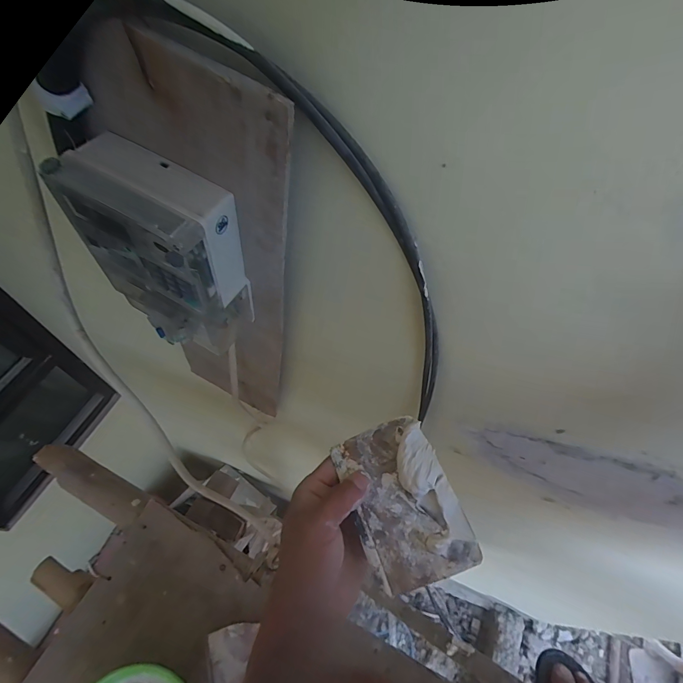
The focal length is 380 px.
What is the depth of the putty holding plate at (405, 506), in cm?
29.0
